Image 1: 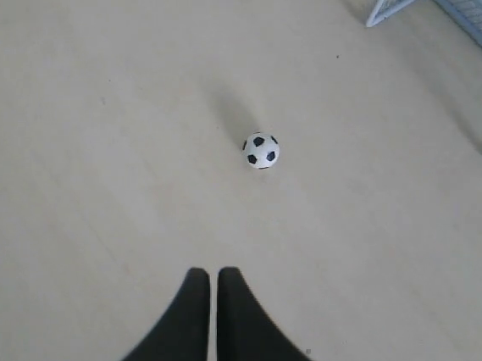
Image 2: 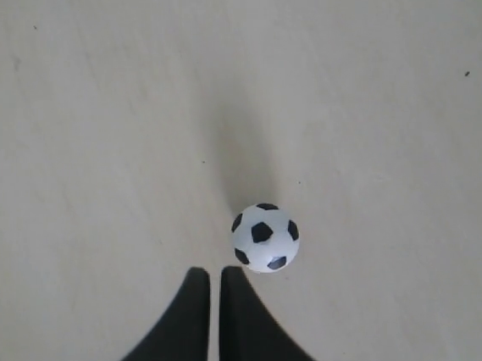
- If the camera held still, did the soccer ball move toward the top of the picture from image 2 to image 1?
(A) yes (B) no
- (A) yes
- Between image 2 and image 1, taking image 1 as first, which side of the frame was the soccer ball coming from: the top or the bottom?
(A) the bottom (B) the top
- (B) the top
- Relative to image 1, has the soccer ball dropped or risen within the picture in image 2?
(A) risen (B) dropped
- (B) dropped
